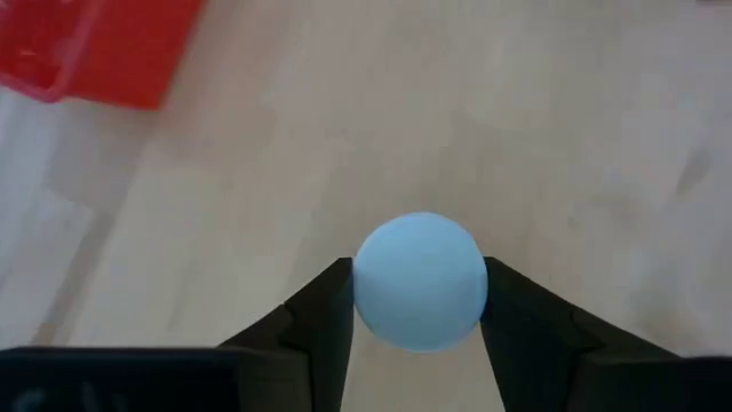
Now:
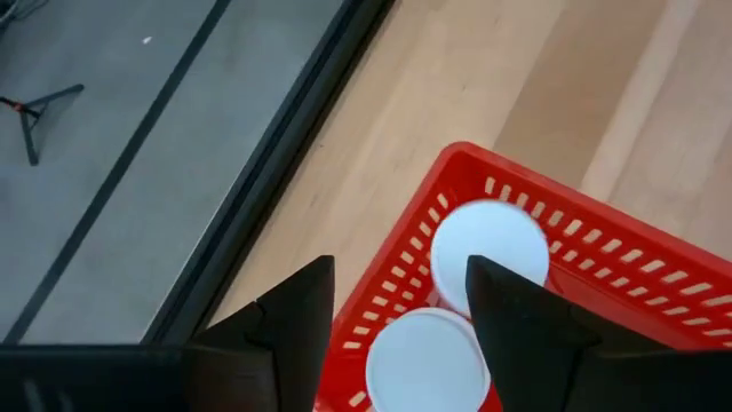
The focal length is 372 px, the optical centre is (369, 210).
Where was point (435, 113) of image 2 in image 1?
out of view
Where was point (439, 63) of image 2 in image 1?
out of view
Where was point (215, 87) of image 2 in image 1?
out of view
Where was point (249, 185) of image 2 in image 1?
out of view
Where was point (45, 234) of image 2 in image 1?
out of view
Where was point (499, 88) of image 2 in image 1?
out of view
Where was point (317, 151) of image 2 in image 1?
out of view
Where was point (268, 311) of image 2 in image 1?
on the gripper
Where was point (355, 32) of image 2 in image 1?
out of view
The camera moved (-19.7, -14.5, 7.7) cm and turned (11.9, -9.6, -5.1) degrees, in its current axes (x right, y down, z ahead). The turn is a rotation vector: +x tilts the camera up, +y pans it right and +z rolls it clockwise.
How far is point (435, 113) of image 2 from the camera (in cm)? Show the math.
In image 1: out of view, so can't triangulate
Estimated depth ≈ 20.5 cm
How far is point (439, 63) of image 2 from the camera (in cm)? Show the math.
In image 1: out of view, so can't triangulate
Estimated depth ≈ 21.3 cm
